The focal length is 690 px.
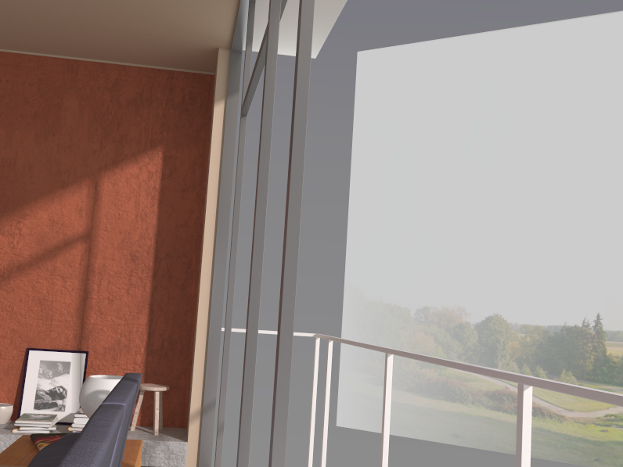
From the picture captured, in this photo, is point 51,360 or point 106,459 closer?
point 106,459

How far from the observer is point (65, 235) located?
17.7 ft

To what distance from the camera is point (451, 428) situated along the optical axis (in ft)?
68.6

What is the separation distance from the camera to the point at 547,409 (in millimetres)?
19716

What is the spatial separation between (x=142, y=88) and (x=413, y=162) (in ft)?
58.0

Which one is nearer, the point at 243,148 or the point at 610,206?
the point at 243,148

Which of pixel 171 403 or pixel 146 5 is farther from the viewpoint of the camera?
pixel 171 403

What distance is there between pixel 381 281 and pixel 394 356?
2.40 m

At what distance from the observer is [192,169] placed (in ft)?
18.4

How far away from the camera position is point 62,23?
486 centimetres

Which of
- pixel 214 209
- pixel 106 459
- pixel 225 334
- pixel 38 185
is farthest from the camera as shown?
pixel 38 185

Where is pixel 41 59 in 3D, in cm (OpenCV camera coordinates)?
(-217, -140, 548)

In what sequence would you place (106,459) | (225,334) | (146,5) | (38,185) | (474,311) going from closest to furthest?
(106,459) < (225,334) < (146,5) < (38,185) < (474,311)

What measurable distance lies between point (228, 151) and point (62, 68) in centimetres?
164

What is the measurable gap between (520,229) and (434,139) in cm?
400

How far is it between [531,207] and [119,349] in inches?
682

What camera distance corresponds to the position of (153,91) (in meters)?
5.63

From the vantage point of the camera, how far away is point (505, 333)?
20540 mm

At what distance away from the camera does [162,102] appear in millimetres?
5629

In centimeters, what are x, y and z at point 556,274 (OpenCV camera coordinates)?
(696, 116, 2008)

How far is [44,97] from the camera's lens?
5.46 metres

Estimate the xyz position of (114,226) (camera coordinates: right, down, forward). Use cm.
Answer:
(-157, -6, 546)

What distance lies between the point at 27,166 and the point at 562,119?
18.2 m
